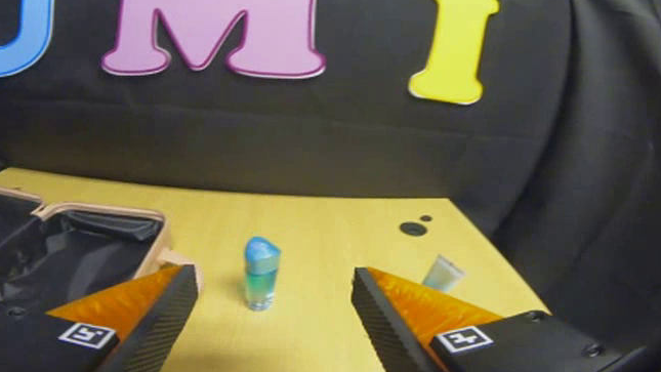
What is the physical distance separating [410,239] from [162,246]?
0.423m

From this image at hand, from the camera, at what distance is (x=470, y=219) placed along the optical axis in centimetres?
80.5

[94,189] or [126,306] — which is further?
[94,189]

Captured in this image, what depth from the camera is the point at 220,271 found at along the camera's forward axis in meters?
0.401

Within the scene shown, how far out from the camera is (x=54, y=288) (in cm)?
25.8

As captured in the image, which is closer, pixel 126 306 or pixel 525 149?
pixel 126 306

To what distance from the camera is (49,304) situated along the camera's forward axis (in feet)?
0.752

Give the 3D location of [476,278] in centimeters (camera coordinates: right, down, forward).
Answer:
(26.1, 18.1, 46.6)

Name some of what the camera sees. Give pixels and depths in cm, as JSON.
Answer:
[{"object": "pale little tube", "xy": [442, 274], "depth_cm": 33.7}, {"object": "suitcase", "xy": [24, 251], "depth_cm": 26.0}, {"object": "blue cap", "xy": [261, 249], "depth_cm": 29.4}]

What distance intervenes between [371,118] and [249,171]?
26.0cm

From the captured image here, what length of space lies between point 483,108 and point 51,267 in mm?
851

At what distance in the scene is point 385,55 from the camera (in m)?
0.483

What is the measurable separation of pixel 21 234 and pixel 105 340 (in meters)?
0.422

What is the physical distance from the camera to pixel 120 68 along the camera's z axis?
15.54 inches

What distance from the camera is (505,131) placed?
2.077 ft

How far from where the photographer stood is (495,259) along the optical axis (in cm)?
51.8

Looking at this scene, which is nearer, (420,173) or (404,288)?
(404,288)

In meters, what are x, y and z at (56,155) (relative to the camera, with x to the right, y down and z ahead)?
(-0.587, -0.067, 0.471)
